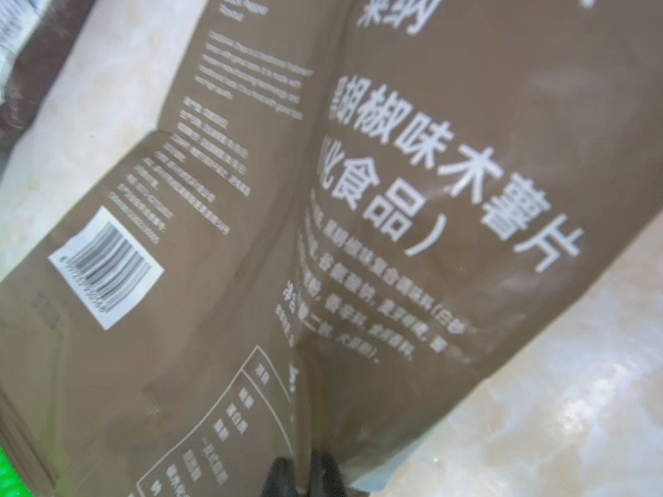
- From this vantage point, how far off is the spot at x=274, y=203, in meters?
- It's 0.138m away.
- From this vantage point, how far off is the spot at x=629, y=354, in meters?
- It's 0.116m away.
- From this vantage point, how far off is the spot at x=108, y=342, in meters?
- It's 0.161m away.
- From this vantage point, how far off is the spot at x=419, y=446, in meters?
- It's 0.132m away.
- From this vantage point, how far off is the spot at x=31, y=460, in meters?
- It's 0.172m away.
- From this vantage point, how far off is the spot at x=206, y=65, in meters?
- It's 0.157m away.
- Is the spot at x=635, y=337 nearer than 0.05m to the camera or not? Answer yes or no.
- no
